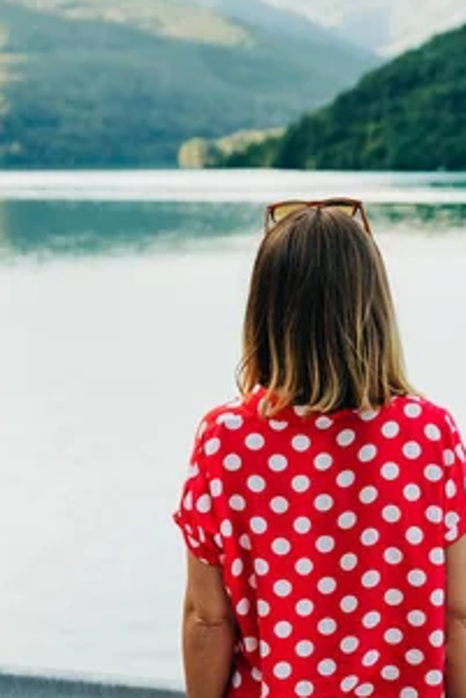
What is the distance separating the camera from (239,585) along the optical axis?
2.51 meters

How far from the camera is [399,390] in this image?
246 cm

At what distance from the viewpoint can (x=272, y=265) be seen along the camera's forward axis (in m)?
2.46

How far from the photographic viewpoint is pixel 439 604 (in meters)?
2.47

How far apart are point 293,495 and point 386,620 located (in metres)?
0.21

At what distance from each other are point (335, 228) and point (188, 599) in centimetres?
53

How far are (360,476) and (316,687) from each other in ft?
0.92

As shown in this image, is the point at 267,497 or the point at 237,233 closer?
the point at 267,497

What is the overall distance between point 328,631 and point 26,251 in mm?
55674

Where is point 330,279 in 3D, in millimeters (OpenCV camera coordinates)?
(125, -89, 2430)

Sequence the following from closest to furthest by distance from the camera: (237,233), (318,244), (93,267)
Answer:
(318,244)
(93,267)
(237,233)

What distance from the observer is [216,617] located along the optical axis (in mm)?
2532

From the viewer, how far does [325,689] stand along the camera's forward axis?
2.47 metres

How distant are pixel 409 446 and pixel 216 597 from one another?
0.33m

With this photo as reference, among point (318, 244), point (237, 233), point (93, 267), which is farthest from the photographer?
point (237, 233)

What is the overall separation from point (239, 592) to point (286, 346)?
1.10 feet

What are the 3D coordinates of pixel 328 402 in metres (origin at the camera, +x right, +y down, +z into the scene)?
(0.12, 0.07, 2.42)

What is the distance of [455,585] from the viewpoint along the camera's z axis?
250 cm

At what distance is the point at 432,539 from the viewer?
245 centimetres

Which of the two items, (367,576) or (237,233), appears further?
(237,233)

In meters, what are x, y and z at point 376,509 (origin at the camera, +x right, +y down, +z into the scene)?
(0.18, 0.21, 2.44)

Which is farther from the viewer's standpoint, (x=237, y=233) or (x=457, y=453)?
(x=237, y=233)

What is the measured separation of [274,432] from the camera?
2451mm
